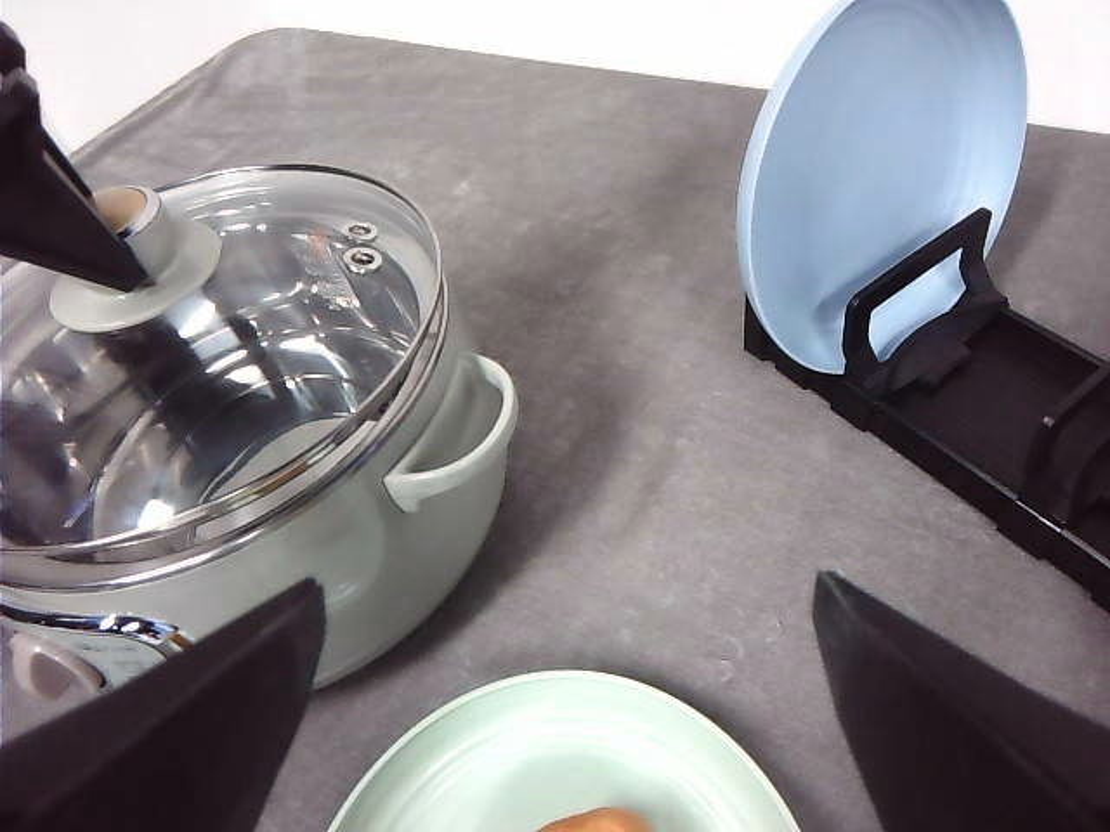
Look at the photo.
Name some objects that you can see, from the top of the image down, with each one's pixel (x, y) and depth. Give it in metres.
1. light blue plate: [894, 122]; 0.412 m
2. white electric pot: [293, 392]; 0.467 m
3. black dish rack: [1005, 411]; 0.422 m
4. light green plate: [526, 753]; 0.344 m

